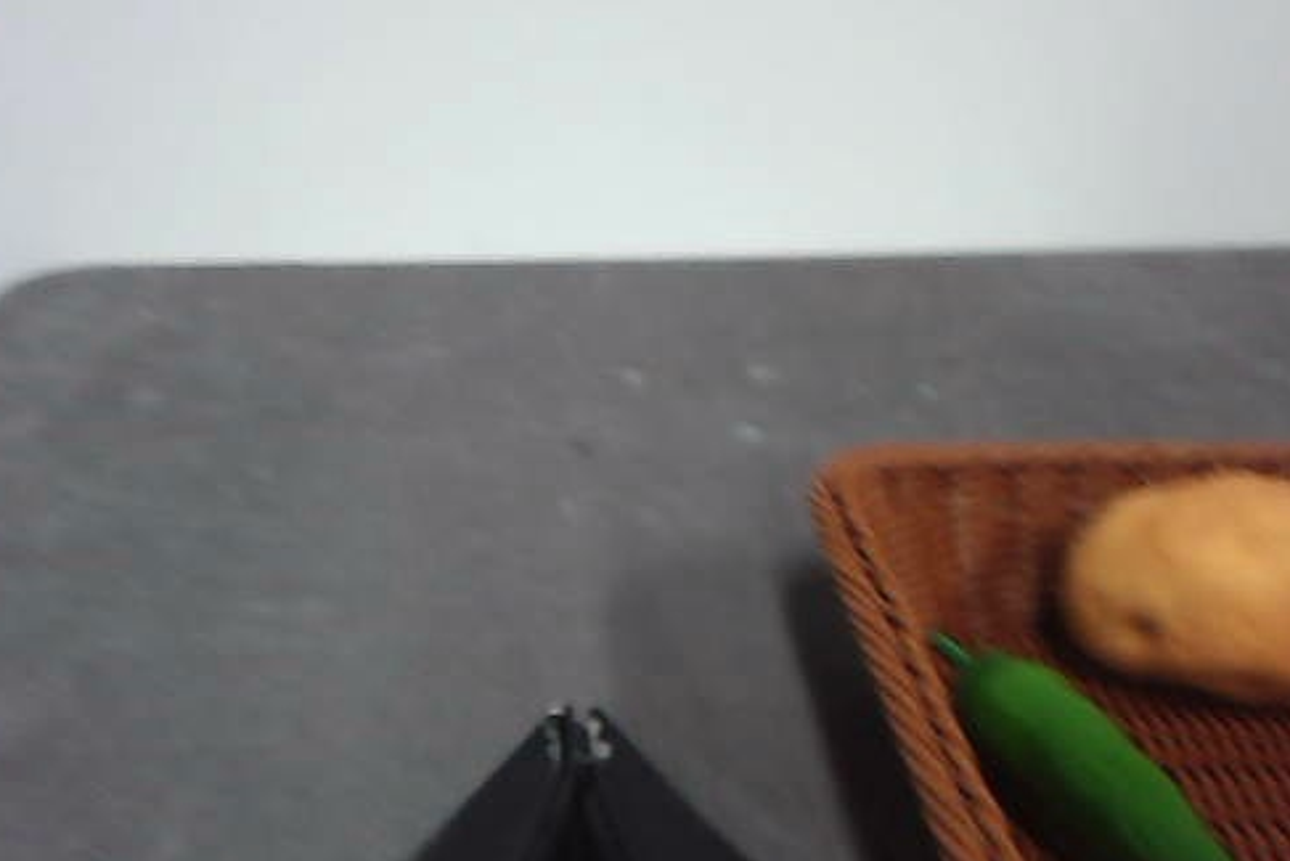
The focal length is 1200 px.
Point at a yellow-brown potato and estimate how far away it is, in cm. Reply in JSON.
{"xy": [1235, 584], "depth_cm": 31.8}
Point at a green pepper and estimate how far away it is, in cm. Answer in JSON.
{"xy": [1076, 782], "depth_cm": 28.3}
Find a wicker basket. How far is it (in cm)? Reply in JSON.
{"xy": [941, 539], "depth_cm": 38.4}
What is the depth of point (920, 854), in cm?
31.0
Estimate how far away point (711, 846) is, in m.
0.10
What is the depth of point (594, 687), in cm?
37.3
